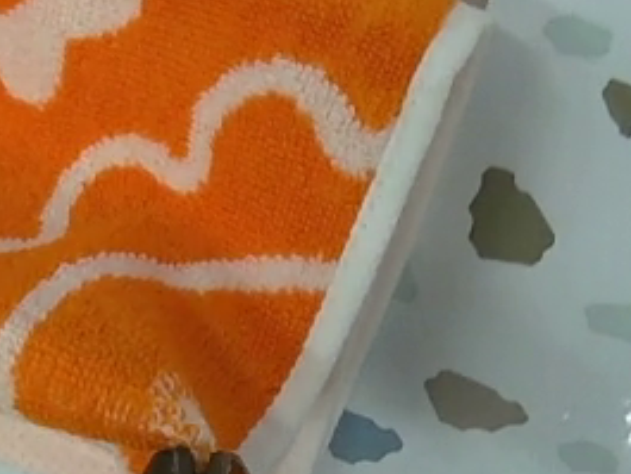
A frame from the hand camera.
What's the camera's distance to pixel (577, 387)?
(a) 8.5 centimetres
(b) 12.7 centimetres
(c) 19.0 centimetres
(c)
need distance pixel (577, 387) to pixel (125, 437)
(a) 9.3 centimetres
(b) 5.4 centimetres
(a)
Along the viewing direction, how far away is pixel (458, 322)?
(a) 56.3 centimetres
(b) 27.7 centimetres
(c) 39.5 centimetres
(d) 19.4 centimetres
(d)
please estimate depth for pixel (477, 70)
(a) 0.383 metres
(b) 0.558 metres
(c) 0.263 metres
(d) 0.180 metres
(d)
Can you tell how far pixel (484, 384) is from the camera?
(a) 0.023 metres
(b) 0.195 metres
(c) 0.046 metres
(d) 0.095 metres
(b)
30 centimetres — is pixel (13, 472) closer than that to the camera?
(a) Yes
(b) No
(a)
